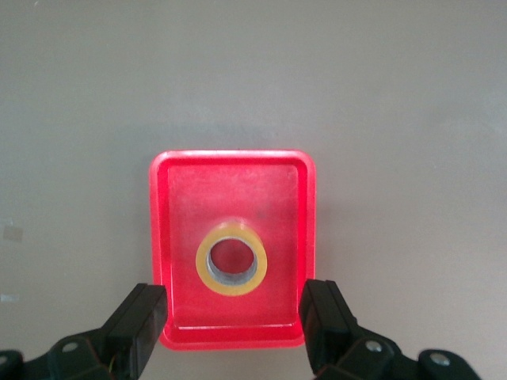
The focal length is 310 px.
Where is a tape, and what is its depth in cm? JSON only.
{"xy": [226, 284], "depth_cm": 49.4}
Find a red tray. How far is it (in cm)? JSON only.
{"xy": [245, 201], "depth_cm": 52.1}
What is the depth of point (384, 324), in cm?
54.9
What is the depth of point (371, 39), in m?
0.505
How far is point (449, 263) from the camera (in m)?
0.543
